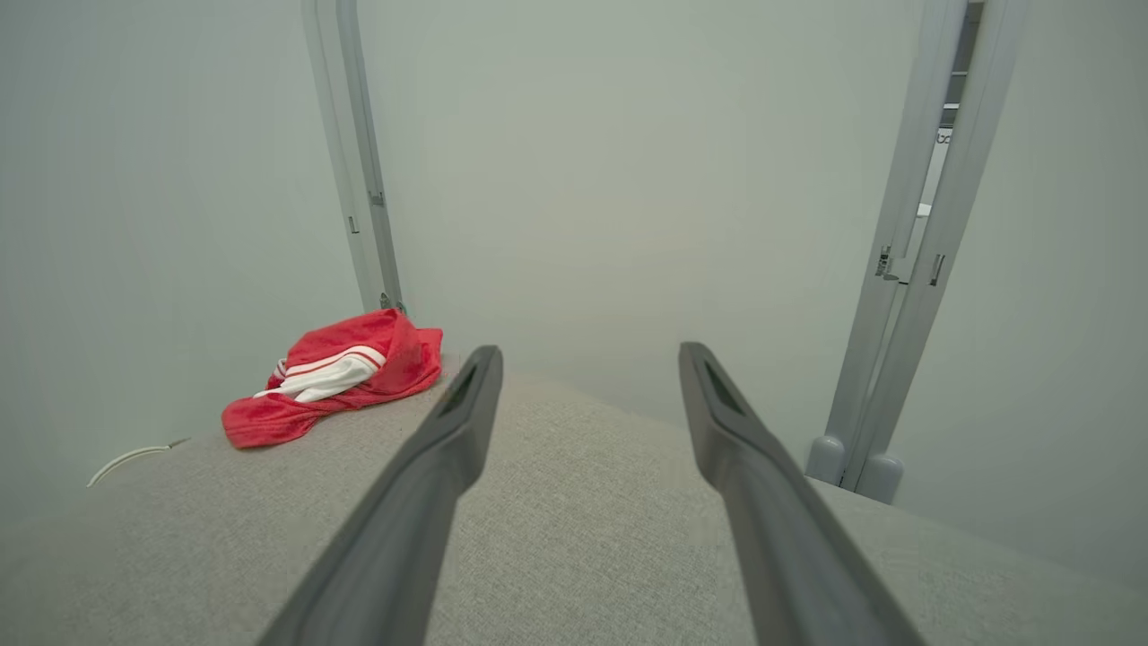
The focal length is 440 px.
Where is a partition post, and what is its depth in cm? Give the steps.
Position in the image: (359, 178)
Edge pixels: (332, 158), (376, 151)
Size in the image = √((376 - 332)² + (158 - 151)²) = 45 px
Real size ≈ 9.5 cm
Distance from the camera = focal length · real size / size in the image = 440 · 9.5 / 45 = 92.9 cm
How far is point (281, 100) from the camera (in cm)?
79.1
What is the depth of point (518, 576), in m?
0.260
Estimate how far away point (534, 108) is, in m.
0.710
